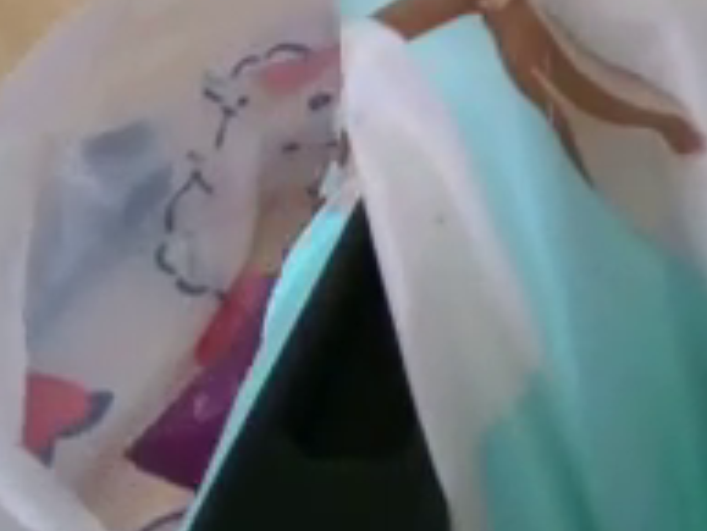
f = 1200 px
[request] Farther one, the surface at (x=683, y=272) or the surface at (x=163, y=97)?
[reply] the surface at (x=163, y=97)
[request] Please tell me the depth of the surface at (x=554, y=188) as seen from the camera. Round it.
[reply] about 3 inches
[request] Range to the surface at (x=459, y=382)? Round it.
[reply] about 3 inches
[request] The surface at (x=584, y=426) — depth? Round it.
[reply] about 3 inches
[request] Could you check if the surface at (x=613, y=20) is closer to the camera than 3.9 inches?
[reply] yes
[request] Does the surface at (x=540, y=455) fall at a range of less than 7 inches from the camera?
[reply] yes
